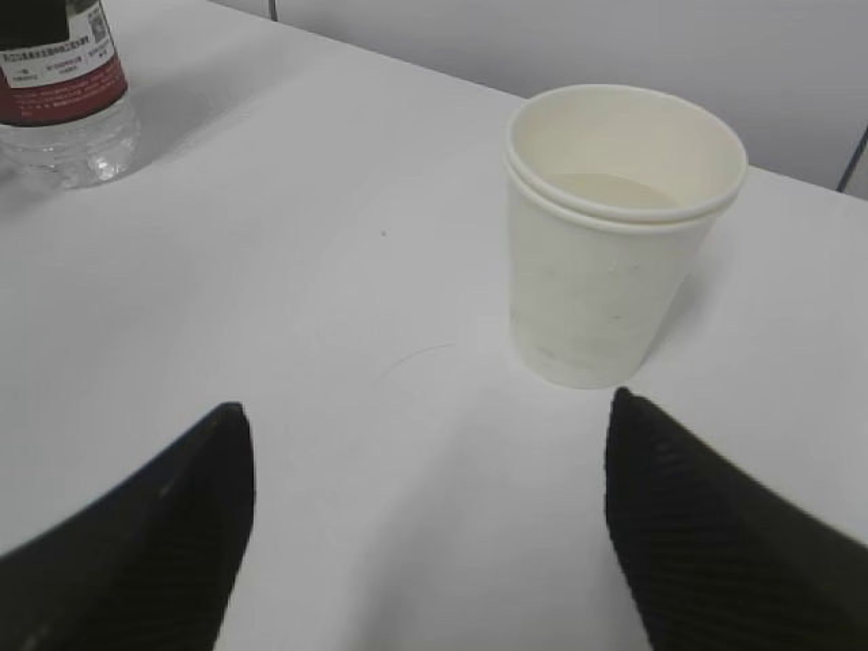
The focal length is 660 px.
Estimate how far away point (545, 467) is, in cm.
22.3
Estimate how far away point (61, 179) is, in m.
0.331
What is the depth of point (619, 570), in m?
0.197
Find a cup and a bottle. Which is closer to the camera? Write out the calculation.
Cup: at (621, 172), depth ~ 24.6 cm
Bottle: at (68, 114), depth ~ 30.9 cm
Comparison: 24.6 < 30.9
Closer to the camera: cup
